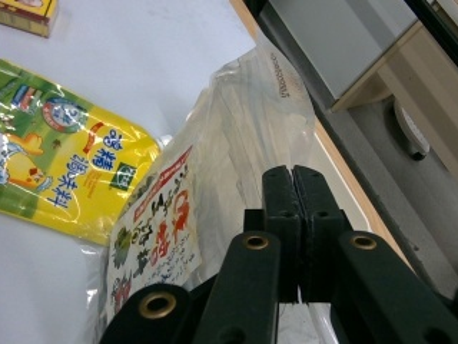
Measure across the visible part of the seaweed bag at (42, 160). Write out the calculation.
Actual size ≈ 14.1 cm
Edges: (17, 216), (72, 94)
Apparent size = √((72 − 17)² + (216 − 94)²) = 134 px
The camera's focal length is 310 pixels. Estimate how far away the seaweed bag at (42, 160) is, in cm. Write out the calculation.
Depth = focal length × actual size ÷ apparent size = 310 × 14.1 ÷ 134 = 32.6 cm
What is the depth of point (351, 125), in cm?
170.7
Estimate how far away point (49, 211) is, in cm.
29.2
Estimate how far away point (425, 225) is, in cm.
159.3
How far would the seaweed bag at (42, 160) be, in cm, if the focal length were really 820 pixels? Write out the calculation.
Depth = focal length × actual size ÷ apparent size = 820 × 14.1 ÷ 134 = 86.3 cm
